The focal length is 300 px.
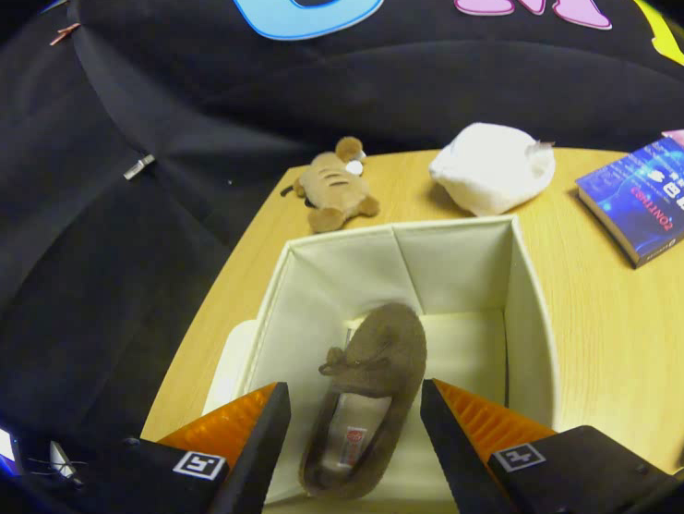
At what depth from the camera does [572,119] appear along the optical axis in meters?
0.454

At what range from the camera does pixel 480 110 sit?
52.8 centimetres

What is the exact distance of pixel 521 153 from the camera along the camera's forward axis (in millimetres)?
332

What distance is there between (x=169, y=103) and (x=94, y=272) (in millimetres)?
579

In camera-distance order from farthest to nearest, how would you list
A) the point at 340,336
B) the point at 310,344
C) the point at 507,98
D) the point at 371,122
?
the point at 371,122
the point at 507,98
the point at 340,336
the point at 310,344

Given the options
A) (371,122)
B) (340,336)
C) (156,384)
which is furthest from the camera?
(156,384)

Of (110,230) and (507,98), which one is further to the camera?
(110,230)

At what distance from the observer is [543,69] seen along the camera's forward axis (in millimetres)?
389

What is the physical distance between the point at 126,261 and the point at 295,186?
561mm

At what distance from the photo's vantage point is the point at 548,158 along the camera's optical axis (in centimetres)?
31.4

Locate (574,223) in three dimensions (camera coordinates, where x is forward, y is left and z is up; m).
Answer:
(0.342, -0.335, 0.059)

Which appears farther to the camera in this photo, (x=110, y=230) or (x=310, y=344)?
(x=110, y=230)

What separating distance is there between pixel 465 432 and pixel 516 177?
368 mm

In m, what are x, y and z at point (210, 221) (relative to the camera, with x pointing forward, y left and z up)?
(0.946, 0.440, 0.139)

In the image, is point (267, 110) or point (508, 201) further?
point (267, 110)

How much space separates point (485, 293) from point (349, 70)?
0.569 m

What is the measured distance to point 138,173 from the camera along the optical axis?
74.1 cm

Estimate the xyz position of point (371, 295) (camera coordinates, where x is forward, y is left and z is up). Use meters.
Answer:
(0.322, -0.032, -0.047)

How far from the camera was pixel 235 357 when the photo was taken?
0.425m

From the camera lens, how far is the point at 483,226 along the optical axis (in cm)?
20.9

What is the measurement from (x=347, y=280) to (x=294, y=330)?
8.3 centimetres

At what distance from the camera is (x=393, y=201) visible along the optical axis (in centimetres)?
53.4

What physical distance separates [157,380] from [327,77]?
107.3 centimetres
